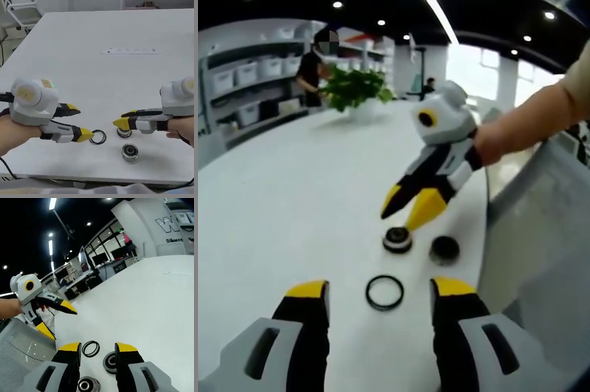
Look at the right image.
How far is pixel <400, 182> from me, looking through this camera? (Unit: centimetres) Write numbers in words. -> twenty-three centimetres
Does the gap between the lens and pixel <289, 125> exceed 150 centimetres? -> no
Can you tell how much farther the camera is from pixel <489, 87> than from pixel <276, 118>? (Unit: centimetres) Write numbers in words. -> one hundred eighty-five centimetres
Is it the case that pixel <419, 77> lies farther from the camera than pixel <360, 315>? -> yes
